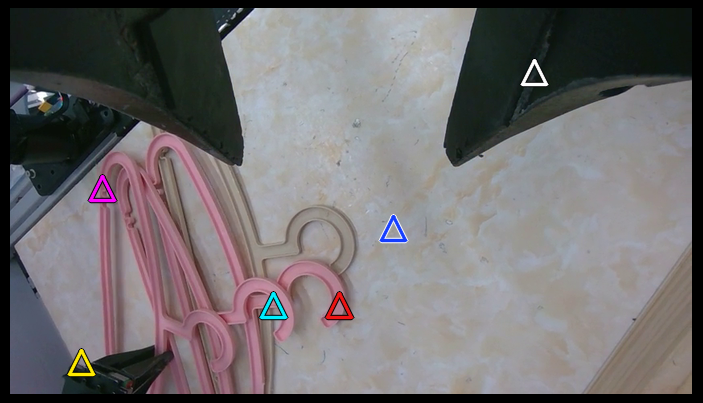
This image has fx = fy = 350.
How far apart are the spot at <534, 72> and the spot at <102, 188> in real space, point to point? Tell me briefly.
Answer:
My estimate is 0.522 metres.
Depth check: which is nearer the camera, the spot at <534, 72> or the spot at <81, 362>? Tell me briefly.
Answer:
It looks like the spot at <534, 72> is nearer.
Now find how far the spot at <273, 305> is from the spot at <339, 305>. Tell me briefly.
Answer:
Straight line: 0.078 metres.
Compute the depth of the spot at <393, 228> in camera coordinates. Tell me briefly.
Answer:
Estimated at 0.344 metres.
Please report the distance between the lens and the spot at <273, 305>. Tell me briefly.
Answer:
Around 0.386 metres.
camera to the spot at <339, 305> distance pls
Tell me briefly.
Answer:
About 0.363 metres from the camera.
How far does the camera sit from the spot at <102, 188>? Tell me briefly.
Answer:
The camera is 0.454 metres from the spot at <102, 188>.
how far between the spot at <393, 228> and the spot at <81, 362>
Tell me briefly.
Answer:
Around 0.555 metres.
